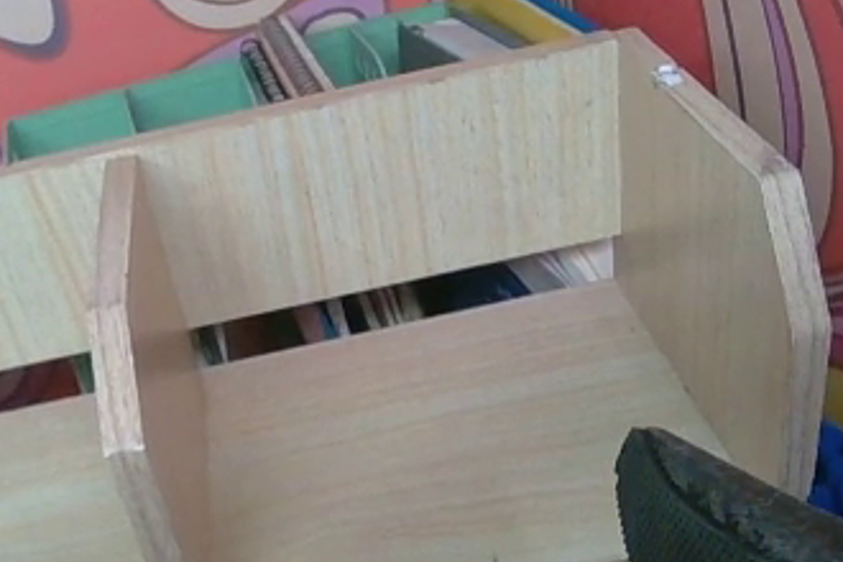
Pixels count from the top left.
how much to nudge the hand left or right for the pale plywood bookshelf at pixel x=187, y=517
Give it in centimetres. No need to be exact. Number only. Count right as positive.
-4
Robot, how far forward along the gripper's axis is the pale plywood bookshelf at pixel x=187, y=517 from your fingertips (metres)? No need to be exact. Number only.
0.08
